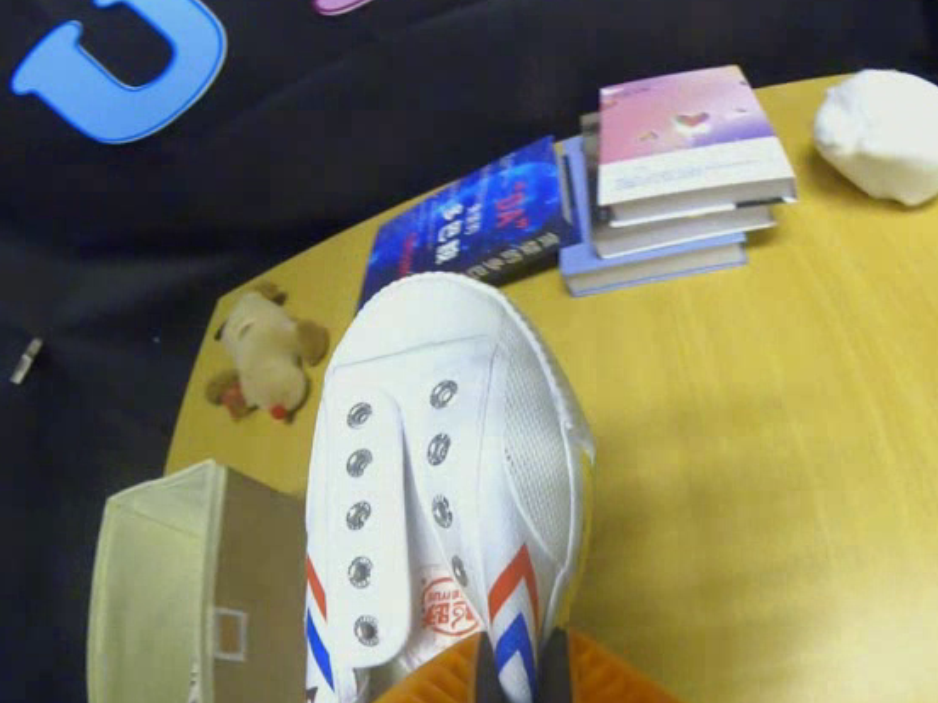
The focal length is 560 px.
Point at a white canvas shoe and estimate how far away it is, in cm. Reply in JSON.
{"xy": [451, 440], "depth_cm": 15.1}
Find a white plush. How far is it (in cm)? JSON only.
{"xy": [896, 129], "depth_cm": 31.9}
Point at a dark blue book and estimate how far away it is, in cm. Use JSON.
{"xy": [488, 228], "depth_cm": 52.0}
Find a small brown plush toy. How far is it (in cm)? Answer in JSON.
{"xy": [277, 347], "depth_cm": 62.0}
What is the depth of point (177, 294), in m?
0.934
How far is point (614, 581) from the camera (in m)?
0.363
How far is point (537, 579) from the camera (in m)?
0.137
